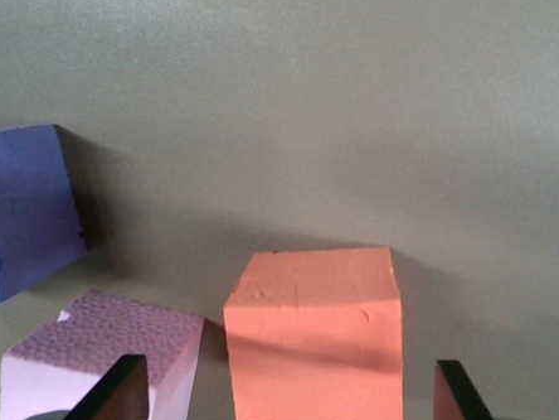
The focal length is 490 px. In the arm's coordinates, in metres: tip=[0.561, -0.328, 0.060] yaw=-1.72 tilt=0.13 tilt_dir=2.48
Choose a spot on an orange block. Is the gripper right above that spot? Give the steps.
Orange block: at (314, 317)
Spot straight below the gripper: (294, 371)
Offset right in the image ≈ 0.007 m
Offset up in the image ≈ 0.020 m
Image right, in the arm's axes = (cos(yaw), sin(yaw)) = (cos(-1.72), sin(-1.72)) = (-0.149, -0.989)
Image up, in the arm's axes = (-sin(yaw), cos(yaw)) = (0.989, -0.149)
Move = offset right * image right + offset up * image up = 0.007 * (-0.149, -0.989) + 0.020 * (0.989, -0.149) = (0.019, -0.010) m
Goal = tip + move = (0.561, -0.328) + (0.019, -0.010) = (0.580, -0.338) m
Distance to move = sqrt(0.019^2 + (-0.010)^2) = 0.021 m
Lined up (within 0.02 m)? 0.021 >= 0.02, so no
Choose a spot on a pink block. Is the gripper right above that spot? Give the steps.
Pink block: at (48, 371)
Spot straight below the gripper: (294, 371)
Offset right in the image ≈ -0.092 m
Offset up in the image ≈ -0.004 m
Image right, in the arm's axes = (cos(yaw), sin(yaw)) = (cos(-1.72), sin(-1.72)) = (-0.149, -0.989)
Image up, in the arm's axes = (-sin(yaw), cos(yaw)) = (0.989, -0.149)
Move = offset right * image right + offset up * image up = -0.092 * (-0.149, -0.989) + (-0.004) * (0.989, -0.149) = (0.010, 0.092) m
Goal = tip + move = (0.561, -0.328) + (0.010, 0.092) = (0.571, -0.236) m
Distance to move = sqrt(0.010^2 + 0.092^2) = 0.093 m
Lined up (within 0.02 m)? 0.093 >= 0.02, so no
